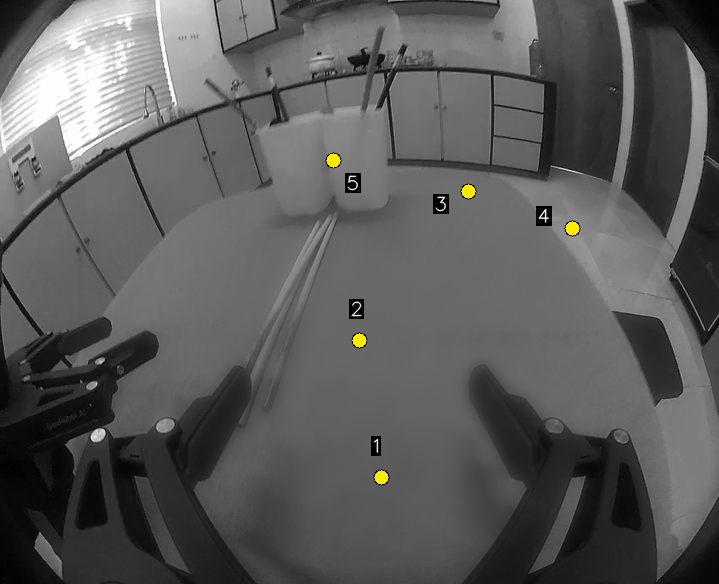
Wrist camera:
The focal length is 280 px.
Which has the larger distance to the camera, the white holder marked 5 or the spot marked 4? The spot marked 4.
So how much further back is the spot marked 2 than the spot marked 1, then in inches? The gap is 2.7 inches.
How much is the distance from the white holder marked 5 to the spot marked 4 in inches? About 56.8 inches apart.
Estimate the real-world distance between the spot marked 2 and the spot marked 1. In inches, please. I'd say 3.7 inches.
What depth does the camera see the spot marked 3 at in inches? The depth is 13.7 inches.
